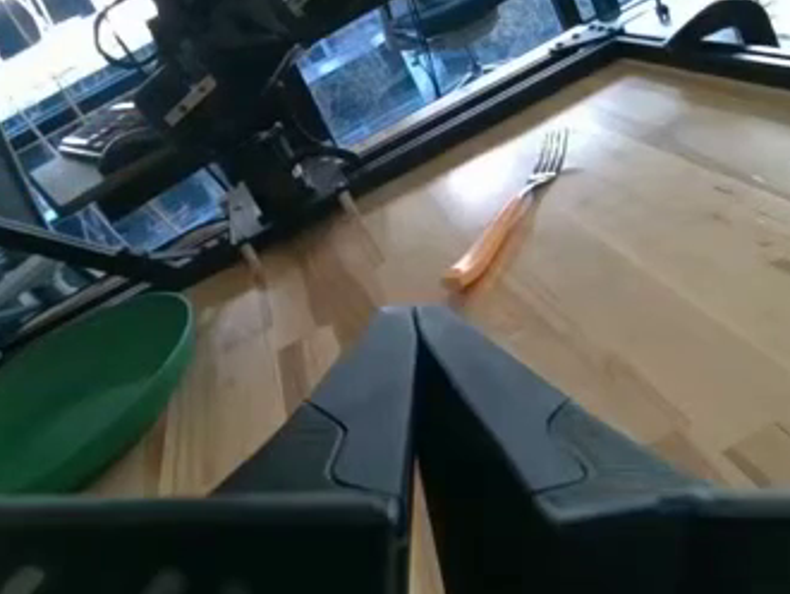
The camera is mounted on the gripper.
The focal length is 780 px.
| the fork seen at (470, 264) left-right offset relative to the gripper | Right by 7.2 cm |
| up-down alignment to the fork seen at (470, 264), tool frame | Down by 16.2 cm |
